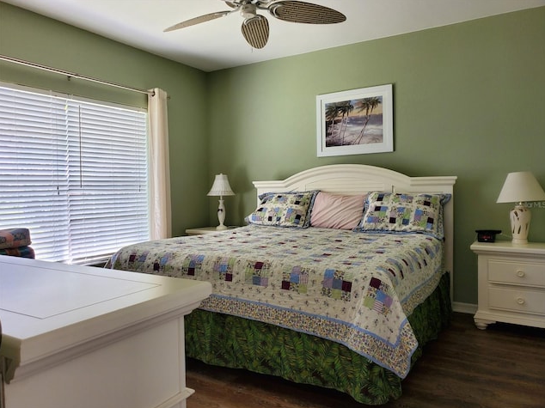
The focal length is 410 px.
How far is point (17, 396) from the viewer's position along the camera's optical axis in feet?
1.45

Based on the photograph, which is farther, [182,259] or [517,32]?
[517,32]

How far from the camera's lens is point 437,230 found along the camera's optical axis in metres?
3.24

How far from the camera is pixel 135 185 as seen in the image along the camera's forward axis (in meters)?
4.11

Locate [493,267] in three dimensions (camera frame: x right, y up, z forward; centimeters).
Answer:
(164, -47, 304)

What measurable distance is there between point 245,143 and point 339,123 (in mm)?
1171

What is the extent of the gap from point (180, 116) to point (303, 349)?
10.7 feet

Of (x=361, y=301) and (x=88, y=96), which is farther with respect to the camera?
(x=88, y=96)

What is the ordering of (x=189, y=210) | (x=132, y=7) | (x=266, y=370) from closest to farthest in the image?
1. (x=266, y=370)
2. (x=132, y=7)
3. (x=189, y=210)

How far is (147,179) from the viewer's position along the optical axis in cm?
422

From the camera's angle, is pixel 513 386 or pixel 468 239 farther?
pixel 468 239

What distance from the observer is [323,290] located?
2023mm

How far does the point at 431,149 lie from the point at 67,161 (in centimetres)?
317

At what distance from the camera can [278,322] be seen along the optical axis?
2.14 m

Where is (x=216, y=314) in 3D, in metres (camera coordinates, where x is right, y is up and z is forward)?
(-0.33, -0.65, 2.41)

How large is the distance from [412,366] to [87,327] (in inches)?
87.1

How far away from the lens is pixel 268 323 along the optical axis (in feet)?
7.19

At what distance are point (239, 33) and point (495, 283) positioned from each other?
117 inches

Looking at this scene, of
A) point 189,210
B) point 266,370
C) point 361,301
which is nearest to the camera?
point 361,301

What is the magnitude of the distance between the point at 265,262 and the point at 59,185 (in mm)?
2136

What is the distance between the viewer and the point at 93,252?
369 centimetres

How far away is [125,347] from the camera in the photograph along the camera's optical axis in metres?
0.56

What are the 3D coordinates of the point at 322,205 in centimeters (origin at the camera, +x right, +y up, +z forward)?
(46, -2, 375)
